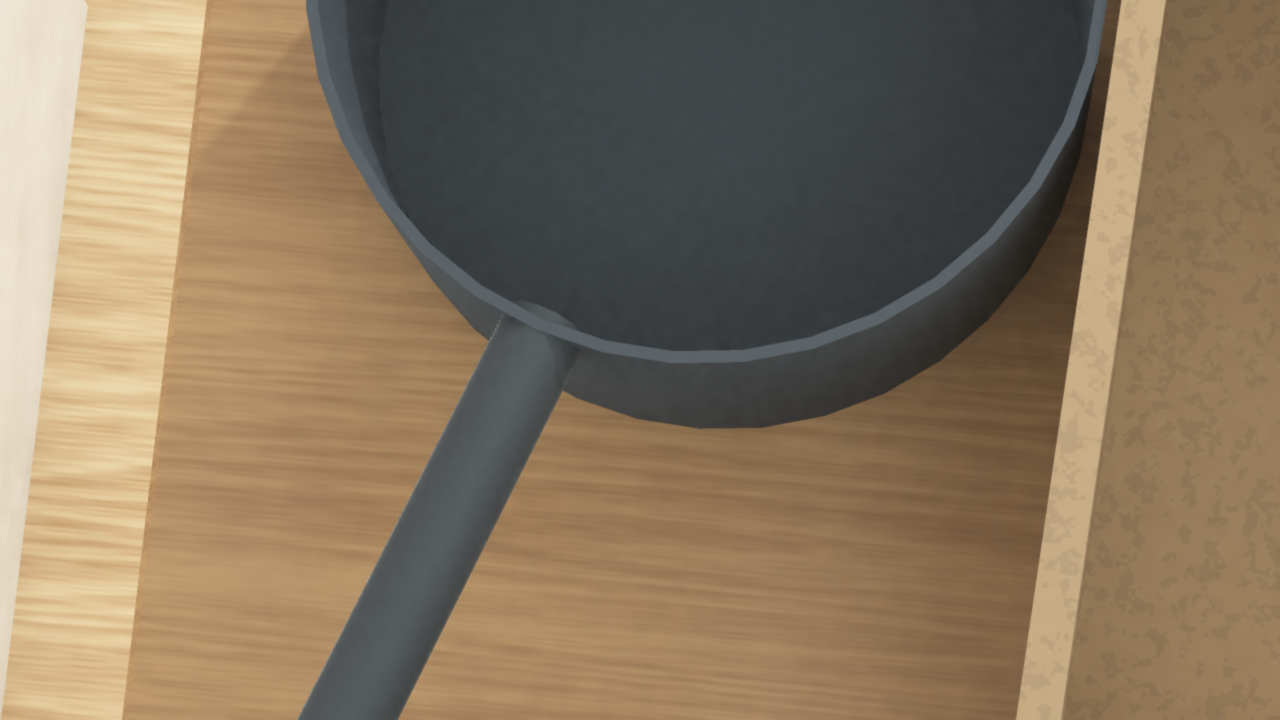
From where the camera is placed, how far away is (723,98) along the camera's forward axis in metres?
1.493

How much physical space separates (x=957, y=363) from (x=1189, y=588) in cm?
8.6

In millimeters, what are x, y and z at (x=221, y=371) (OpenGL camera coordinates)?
(-112, -3, -1492)

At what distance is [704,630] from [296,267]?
5.81 inches

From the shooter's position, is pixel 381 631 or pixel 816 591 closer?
pixel 381 631

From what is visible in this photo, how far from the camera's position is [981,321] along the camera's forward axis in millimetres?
1474

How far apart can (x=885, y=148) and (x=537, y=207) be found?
0.309 ft

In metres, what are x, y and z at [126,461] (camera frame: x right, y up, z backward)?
(-0.212, -0.042, -2.300)

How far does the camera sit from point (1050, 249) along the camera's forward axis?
148.4 centimetres

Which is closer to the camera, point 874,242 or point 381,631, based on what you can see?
point 381,631

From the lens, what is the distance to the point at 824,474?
1.477m

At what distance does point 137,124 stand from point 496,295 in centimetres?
97.1

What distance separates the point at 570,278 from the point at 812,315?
0.214 feet

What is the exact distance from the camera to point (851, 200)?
4.873 ft

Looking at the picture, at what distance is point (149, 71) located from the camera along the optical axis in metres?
2.329

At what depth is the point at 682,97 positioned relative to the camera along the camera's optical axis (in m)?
1.493

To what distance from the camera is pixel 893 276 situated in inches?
58.30

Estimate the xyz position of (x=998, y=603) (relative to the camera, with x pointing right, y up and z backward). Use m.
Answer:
(0.094, -0.064, -1.468)

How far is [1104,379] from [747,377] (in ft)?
0.307

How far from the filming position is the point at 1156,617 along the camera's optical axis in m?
1.461
